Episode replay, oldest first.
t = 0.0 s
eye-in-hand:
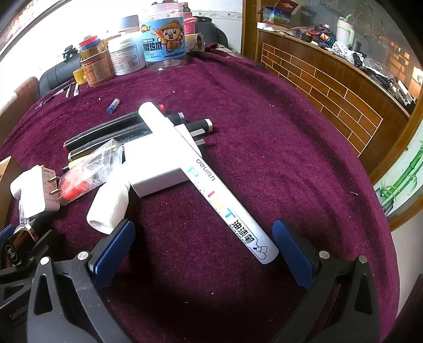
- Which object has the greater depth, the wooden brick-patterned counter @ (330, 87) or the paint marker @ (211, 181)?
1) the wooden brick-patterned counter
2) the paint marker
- 1
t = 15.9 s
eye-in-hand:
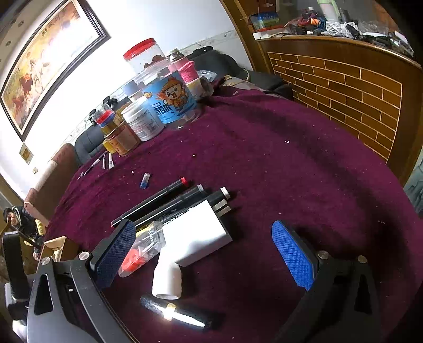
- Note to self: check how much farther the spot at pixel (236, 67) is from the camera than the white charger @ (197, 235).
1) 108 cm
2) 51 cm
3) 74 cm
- 1
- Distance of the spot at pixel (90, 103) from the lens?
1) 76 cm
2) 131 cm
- 2
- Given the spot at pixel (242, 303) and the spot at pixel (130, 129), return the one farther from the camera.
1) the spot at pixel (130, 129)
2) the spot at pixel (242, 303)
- 1
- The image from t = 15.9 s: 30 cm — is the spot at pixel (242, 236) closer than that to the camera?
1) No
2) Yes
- 2
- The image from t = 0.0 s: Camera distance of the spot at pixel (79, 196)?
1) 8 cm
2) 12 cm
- 2
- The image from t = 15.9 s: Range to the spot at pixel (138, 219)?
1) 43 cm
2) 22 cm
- 2
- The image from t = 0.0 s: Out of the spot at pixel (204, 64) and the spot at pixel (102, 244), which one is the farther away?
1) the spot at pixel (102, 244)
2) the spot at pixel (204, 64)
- 2
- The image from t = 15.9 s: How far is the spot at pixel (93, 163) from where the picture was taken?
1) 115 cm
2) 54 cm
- 2
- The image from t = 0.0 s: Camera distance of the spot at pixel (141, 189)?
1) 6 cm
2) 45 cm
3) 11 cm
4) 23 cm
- 3
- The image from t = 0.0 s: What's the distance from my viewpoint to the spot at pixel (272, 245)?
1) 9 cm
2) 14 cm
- 1
